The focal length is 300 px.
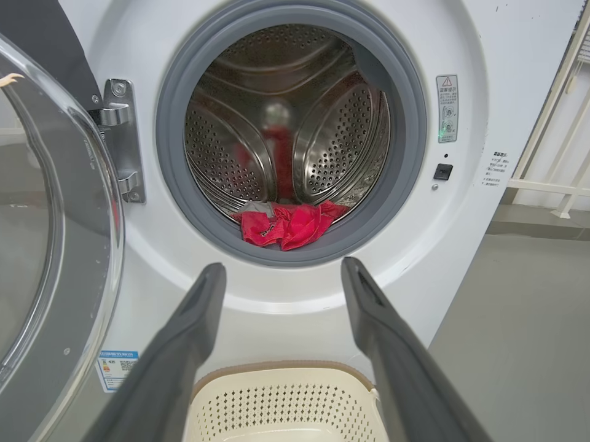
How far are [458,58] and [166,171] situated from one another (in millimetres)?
360

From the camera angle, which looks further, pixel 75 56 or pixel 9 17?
pixel 75 56

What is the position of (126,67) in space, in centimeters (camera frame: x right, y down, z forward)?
(-17.2, -15.8, 29.8)

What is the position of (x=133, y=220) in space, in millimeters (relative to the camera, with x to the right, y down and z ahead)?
(-204, 0, 378)

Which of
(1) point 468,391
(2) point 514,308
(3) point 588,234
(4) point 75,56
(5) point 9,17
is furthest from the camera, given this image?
(3) point 588,234

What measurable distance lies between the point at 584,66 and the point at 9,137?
63.80 inches

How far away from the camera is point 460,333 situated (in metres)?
0.778

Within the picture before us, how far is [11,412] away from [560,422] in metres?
0.871

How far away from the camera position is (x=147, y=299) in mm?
420

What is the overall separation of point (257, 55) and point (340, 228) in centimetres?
37.2

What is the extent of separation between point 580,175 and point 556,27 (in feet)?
4.433

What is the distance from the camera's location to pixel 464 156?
39.5cm

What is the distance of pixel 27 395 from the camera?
0.779ft

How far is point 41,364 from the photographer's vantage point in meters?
0.246

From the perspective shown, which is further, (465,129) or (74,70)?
(465,129)

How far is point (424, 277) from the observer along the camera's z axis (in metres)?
0.467

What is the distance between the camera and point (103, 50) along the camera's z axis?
28.2 cm

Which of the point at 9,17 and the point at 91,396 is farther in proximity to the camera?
the point at 91,396

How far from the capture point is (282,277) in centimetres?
45.9

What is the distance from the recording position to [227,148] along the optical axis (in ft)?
2.241

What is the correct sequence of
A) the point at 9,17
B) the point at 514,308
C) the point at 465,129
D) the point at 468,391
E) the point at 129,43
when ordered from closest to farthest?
1. the point at 9,17
2. the point at 129,43
3. the point at 465,129
4. the point at 468,391
5. the point at 514,308

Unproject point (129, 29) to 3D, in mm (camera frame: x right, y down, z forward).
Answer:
(-161, -187, 281)

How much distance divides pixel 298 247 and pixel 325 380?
0.224m
